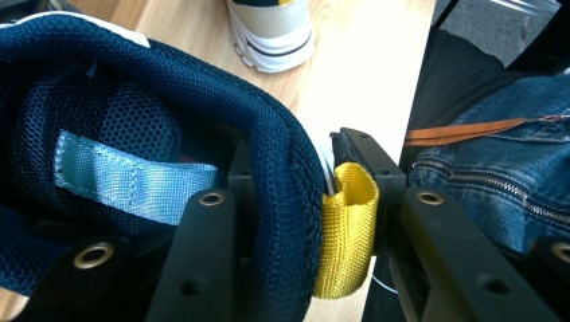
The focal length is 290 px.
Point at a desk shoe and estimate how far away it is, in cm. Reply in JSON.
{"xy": [272, 26], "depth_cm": 25.7}
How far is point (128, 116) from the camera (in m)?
0.089
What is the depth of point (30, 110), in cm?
8.5
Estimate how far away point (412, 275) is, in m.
0.074
